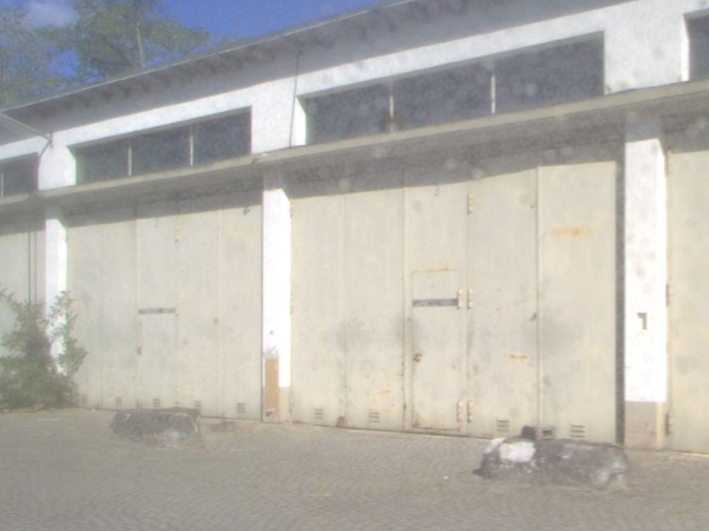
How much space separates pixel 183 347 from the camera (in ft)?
48.7

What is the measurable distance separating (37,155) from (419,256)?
9.86m

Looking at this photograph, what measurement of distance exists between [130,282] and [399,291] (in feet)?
20.0

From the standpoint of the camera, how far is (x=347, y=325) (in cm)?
1239

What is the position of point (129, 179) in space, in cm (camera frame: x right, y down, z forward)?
(-374, -137, 1531)

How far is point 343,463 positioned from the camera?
30.1 feet

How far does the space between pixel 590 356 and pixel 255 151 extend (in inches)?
253

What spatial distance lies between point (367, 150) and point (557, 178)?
303cm

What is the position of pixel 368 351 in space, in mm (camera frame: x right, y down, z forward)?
(220, 1187, 12101)

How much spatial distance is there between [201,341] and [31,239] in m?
5.50

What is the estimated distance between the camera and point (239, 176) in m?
13.9

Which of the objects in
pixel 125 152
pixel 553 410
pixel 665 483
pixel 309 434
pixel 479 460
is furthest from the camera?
pixel 125 152

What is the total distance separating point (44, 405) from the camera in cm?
1669

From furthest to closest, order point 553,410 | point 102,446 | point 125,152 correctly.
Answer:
point 125,152 → point 102,446 → point 553,410

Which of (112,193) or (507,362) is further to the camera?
(112,193)

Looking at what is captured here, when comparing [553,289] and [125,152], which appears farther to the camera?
[125,152]

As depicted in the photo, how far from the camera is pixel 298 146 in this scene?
12880 millimetres

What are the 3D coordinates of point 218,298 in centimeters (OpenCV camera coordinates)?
(-217, 54, 1425)

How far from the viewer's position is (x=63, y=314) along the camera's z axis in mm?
17072

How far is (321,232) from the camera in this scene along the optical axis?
12.8 m

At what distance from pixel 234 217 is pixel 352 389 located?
361 cm

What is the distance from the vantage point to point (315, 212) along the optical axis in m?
13.0

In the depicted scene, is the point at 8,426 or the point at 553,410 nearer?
the point at 553,410
